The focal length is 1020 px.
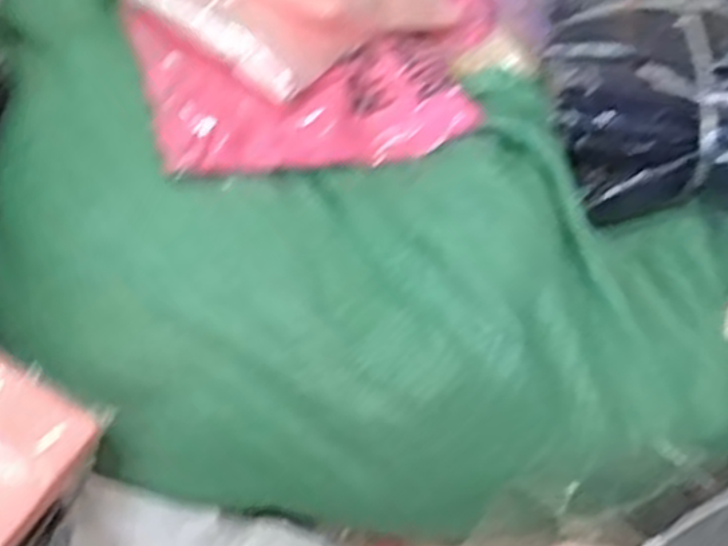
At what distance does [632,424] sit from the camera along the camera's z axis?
75.3 centimetres

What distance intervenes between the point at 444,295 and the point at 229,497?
0.719ft

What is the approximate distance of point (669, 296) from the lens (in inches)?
32.32

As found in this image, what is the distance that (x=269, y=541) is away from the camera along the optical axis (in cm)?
78.0

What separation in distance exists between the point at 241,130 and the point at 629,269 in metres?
0.31

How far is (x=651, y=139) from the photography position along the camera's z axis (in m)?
0.86

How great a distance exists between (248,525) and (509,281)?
10.51 inches

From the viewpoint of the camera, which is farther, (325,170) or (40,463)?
(325,170)

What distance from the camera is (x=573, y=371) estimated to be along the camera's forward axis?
2.477 ft

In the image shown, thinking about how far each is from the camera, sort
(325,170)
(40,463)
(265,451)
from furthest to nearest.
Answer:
(325,170) > (265,451) > (40,463)

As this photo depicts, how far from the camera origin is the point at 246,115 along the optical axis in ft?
2.64

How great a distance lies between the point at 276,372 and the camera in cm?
71.7

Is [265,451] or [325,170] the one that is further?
[325,170]

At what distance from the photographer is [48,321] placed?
2.391 ft

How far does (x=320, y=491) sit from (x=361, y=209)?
0.21 m

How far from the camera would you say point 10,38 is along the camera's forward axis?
83.7cm

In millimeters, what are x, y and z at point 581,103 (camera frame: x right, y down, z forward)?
(167, -135, 859)

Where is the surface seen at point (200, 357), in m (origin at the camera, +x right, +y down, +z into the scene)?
(-0.118, 0.061, 0.716)

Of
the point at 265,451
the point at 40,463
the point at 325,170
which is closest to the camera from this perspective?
the point at 40,463

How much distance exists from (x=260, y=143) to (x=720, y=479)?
39.6 cm

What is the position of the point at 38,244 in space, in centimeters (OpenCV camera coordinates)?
(-24.9, -2.2, 74.8)

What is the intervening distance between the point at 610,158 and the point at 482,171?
0.401 feet

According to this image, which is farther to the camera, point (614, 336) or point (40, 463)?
point (614, 336)
